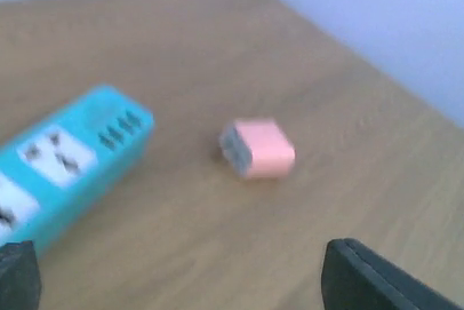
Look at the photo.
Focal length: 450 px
### To get my fingers lined up with the pink plug, which way and how far do I move sideways?
1: left 2.3 inches
2: right 2.3 inches
2

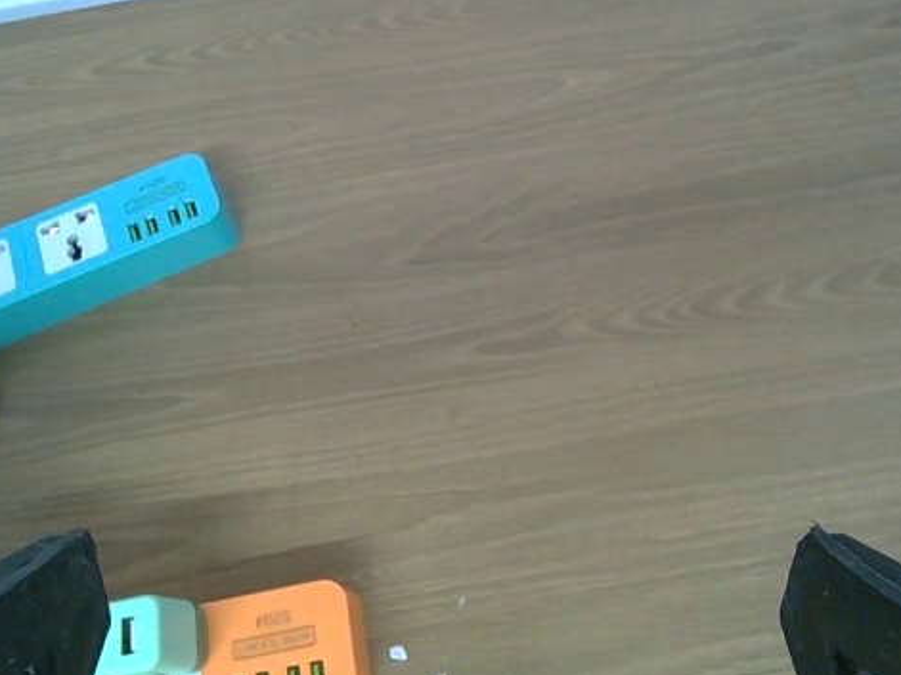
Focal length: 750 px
### To get my fingers lined up with the orange power strip, which way and how far do I move sideways?
1: right 2.5 inches
2: left 2.5 inches
2

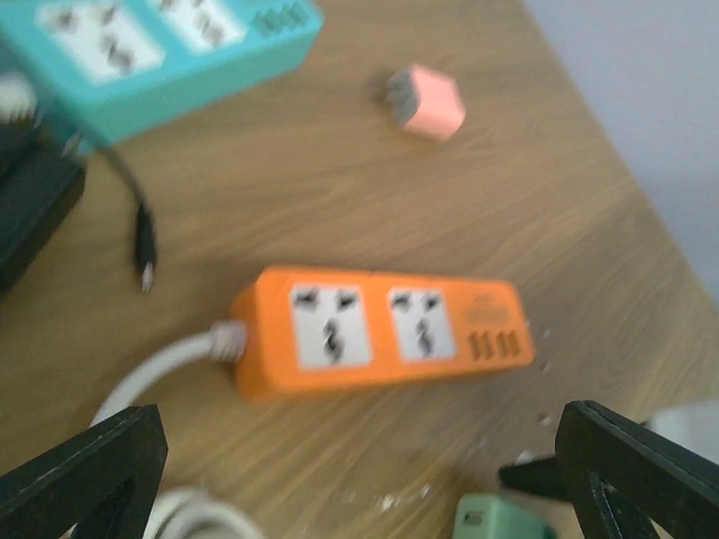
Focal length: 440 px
### To get my fingers lined up with the green plug, which way and how far do I move sideways?
1: left 2.2 inches
2: right 2.2 inches
2

